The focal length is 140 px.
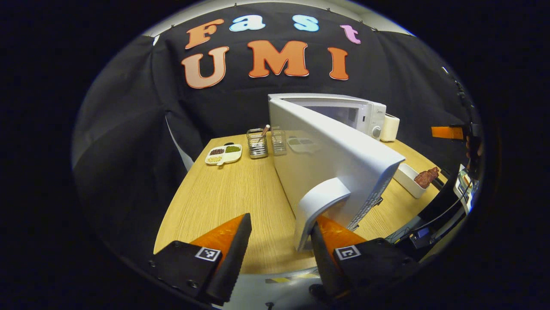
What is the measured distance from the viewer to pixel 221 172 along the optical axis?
0.47 meters

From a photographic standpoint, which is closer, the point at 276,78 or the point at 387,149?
the point at 387,149

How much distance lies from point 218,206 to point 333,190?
0.32m

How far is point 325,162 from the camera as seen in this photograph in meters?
0.13

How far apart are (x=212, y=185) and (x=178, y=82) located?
834 mm

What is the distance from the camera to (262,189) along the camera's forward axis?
39.2 centimetres

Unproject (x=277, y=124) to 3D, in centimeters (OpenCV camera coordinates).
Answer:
(0.8, -8.7, 31.4)

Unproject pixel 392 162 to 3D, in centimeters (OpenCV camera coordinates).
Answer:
(8.1, 0.4, 6.8)

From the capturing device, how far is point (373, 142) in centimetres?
9.3

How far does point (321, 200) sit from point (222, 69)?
0.88m

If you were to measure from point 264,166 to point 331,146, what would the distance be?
1.299 ft

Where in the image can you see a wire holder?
[257,143]

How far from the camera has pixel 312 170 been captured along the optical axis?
0.548 feet

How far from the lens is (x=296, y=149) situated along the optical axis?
215 millimetres

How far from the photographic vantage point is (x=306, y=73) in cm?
69.2

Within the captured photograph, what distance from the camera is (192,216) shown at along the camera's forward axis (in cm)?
28.5

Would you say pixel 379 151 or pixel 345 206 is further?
pixel 345 206

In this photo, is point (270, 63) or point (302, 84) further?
point (302, 84)
